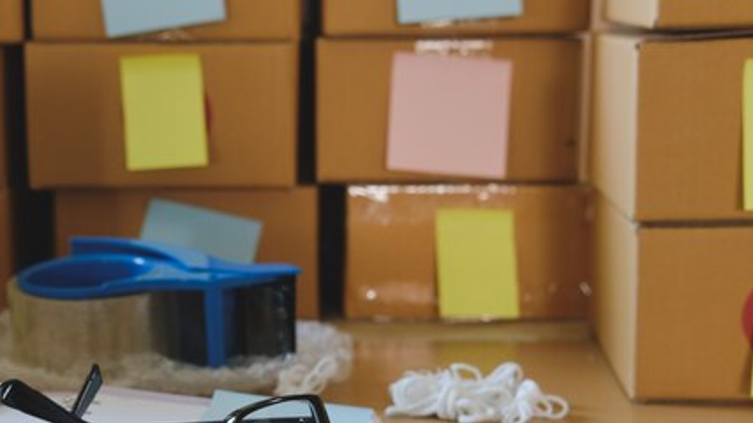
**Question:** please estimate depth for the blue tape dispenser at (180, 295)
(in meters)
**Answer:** I'd estimate 1.294 m.

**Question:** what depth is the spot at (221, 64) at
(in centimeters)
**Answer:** Looks like 141.9 cm.

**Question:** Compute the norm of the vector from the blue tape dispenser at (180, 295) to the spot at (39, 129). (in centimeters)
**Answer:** Around 20.9 cm.

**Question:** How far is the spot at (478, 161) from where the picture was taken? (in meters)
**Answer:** Its depth is about 1.439 m.

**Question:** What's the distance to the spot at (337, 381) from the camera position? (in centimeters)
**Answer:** It's roughly 133.5 cm from the lens.

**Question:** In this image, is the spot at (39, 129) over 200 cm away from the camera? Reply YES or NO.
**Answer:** NO

